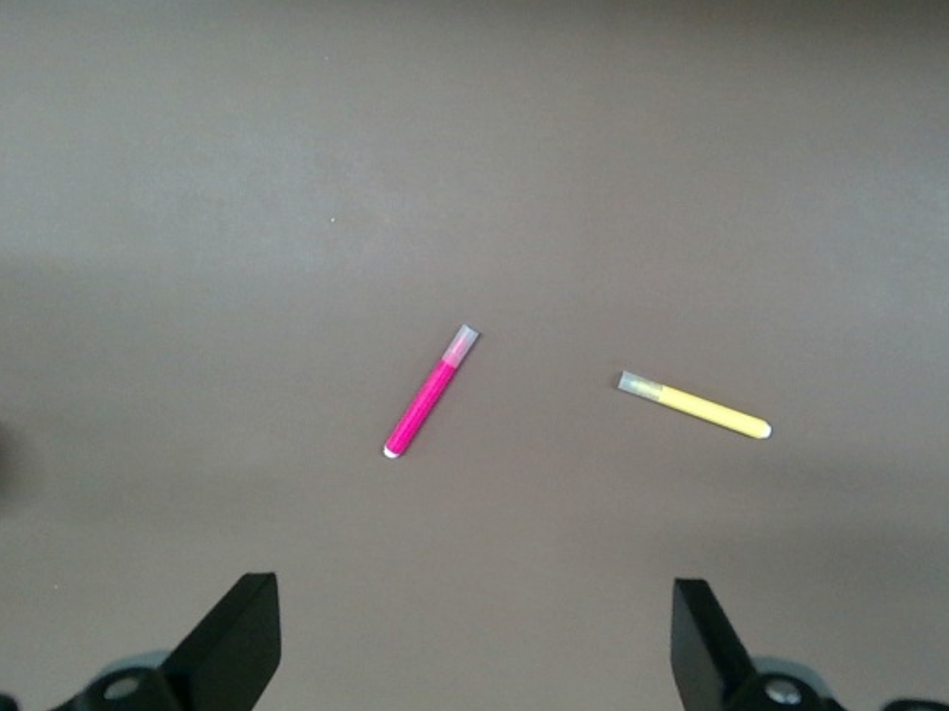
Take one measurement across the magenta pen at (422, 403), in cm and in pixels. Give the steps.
Physical size ≈ 13.4 cm
Endpoints: (388, 457), (471, 328)
Size in the image = √((471 − 388)² + (457 − 328)²) = 153 px
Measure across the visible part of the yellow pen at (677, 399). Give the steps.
Physical size ≈ 13.6 cm
Endpoints: (619, 379), (771, 433)
Size in the image = √((771 − 619)² + (433 − 379)²) = 161 px
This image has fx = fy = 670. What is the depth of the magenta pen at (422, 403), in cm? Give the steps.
Depth = focal length × physical size ÷ size in the image = 670 × 13.4 ÷ 153 = 58.7 cm
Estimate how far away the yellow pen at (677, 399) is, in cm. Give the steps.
Depth = focal length × physical size ÷ size in the image = 670 × 13.6 ÷ 161 = 56.6 cm
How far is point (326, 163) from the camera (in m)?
0.576
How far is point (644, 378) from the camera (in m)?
0.571
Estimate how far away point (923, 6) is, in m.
0.541
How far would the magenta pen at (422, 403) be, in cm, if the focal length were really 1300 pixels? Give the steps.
Depth = focal length × physical size ÷ size in the image = 1300 × 13.4 ÷ 153 = 113.9 cm
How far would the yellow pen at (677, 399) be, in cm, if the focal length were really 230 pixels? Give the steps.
Depth = focal length × physical size ÷ size in the image = 230 × 13.6 ÷ 161 = 19.4 cm
